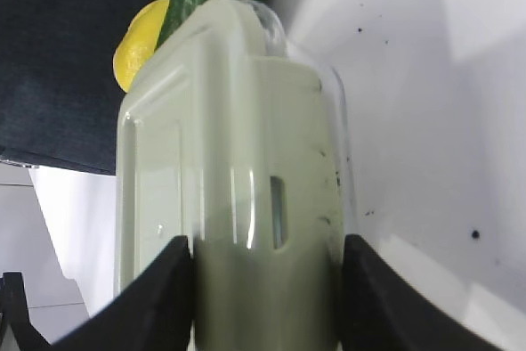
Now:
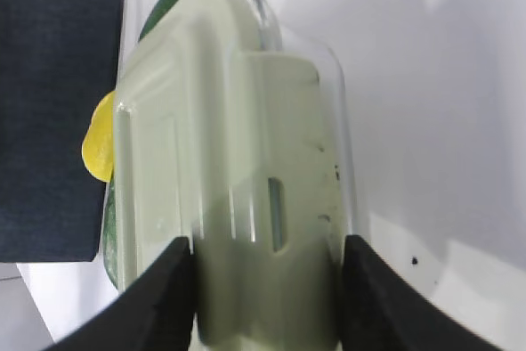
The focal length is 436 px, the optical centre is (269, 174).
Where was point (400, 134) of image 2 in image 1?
[458, 78]
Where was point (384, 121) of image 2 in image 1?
[440, 60]
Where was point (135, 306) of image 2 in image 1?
on the gripper
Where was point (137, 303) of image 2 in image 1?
on the gripper
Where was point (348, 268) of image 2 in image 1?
on the gripper
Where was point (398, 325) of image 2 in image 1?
on the gripper
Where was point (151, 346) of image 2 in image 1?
on the gripper
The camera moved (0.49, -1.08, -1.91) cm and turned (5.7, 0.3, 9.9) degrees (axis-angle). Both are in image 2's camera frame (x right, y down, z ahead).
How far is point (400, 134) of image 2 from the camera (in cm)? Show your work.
Same point in image 1: (458, 78)
Lens distortion: small
Corrected for the turn = (458, 78) rotated by (-5.7, -0.3, -9.9) degrees = (436, 93)
Parallax in y = 93 − 134 = -41 px
Pixels from centre = 93 − 174 = -81 px
Depth = (focal length × move down − pixels from centre × move ahead) ÷ parallax = (436 × (-1.08) − (-81) × (-1.91)) ÷ (-41) = (-470.88 − 154.71) ÷ (-41) = -625.59 ÷ (-41) = 15.3 cm
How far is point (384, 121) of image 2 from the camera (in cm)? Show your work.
Same point in image 1: (440, 60)
Lens distortion: small
Corrected for the turn = (440, 60) rotated by (-5.7, -0.3, -9.9) degrees = (415, 79)
Parallax in y = 79 − 121 = -42 px
Pixels from centre = 79 − 174 = -95 px
Depth = (focal length × move down − pixels from centre × move ahead) ÷ parallax = (436 × (-1.08) − (-95) × (-1.91)) ÷ (-42) = (-470.88 − 181.45) ÷ (-42) = -652.33 ÷ (-42) = 15.5 cm
